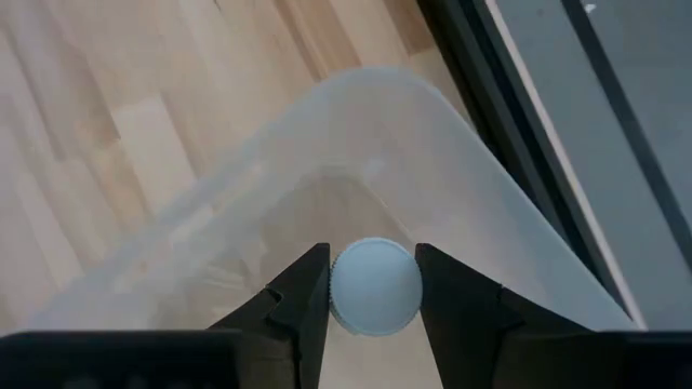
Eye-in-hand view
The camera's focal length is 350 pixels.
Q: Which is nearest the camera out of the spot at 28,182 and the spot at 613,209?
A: The spot at 28,182.
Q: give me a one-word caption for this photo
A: grasping
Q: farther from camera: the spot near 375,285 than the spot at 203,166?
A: No.
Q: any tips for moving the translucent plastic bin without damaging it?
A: lift by the rim, don't squeeze hard
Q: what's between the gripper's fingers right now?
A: a round, pale cap with ridged edges
